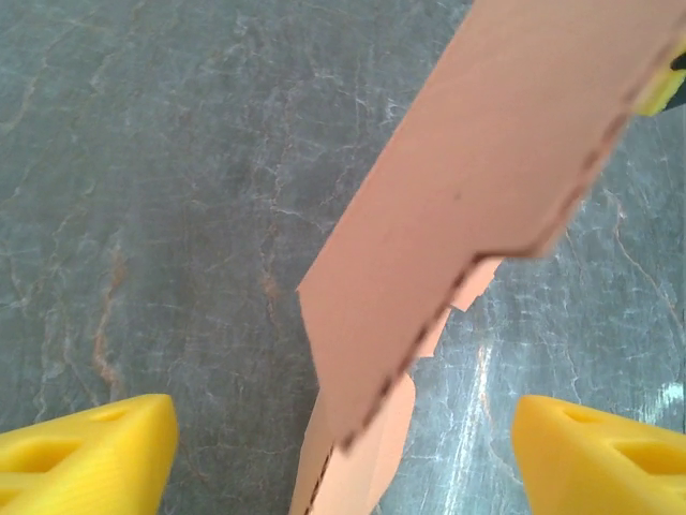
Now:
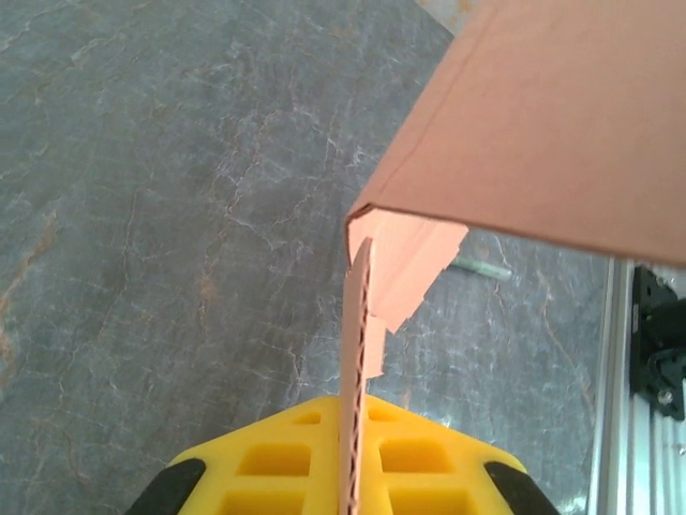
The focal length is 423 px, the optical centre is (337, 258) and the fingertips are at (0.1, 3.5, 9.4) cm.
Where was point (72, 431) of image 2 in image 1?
[185, 439]
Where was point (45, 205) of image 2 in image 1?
[108, 240]
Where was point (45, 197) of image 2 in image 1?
[106, 232]
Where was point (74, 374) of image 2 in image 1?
[174, 390]
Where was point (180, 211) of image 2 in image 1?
[228, 216]
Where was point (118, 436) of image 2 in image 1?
[224, 436]
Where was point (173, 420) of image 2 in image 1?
[267, 414]
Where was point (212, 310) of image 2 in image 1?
[279, 306]
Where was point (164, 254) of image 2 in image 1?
[223, 262]
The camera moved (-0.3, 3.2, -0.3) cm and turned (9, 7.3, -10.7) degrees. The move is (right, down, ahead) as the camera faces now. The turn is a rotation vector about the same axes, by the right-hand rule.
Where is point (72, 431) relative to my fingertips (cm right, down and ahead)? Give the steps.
Match in image 1: (185, 439)
Lens distortion: small
With the camera's turn undone = (185, 439) rotated by (-9, -7.3, 10.7) degrees = (62, 496)
Parallax in y = 496 - 431 = 65 px
Pixels from centre = 496 - 258 = 238 px
Depth = (focal length * move down - pixels from centre * move ahead) / parallax = (423 * 3.2 - 238 * (-0.3)) / 65 = (1353.6 - (-71.4)) / 65 = 1425 / 65 = 21.9 cm
Right of the camera: about -14.0 cm
Down from the camera: about 9.0 cm
From the fingertips = (right, down, depth) - fingertips = (-14.0, 9.0, 21.9) - (0.1, 3.5, 9.4) = (-14.1, 5.5, 12.5) cm
If I closed now, would that point be between the fingertips? no
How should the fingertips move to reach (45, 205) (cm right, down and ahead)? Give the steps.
Match in image 1: (108, 240)
Lens distortion: small
With the camera's turn undone = (108, 240) rotated by (-9, -7.3, 10.7) degrees = (35, 257)
Parallax in y = 257 - 205 = 52 px
Pixels from centre = 257 - 258 = -1 px
Depth = (focal length * move down - pixels from centre * move ahead) / parallax = (423 * 3.2 - (-1) * (-0.3)) / 52 = (1353.6 - 0.3) / 52 = 1353.3 / 52 = 26.0 cm
Right of the camera: about -18.2 cm
Down from the camera: about -3.3 cm
From the fingertips = (right, down, depth) - fingertips = (-18.2, -3.3, 26.0) - (0.1, 3.5, 9.4) = (-18.3, -6.8, 16.6) cm
If I closed now, would that point be between the fingertips? no
